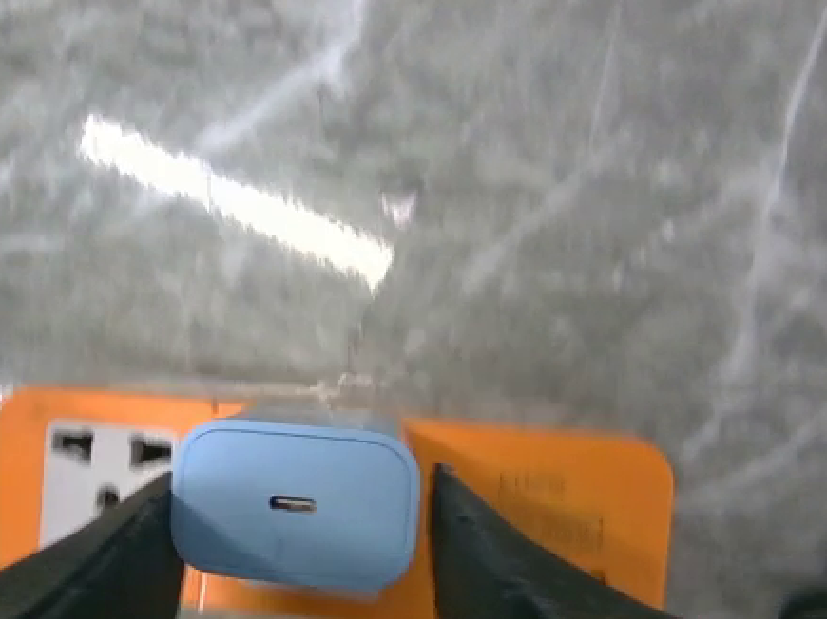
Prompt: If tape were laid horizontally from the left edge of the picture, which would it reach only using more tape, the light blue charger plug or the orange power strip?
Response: the orange power strip

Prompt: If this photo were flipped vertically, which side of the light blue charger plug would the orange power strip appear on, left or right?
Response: right

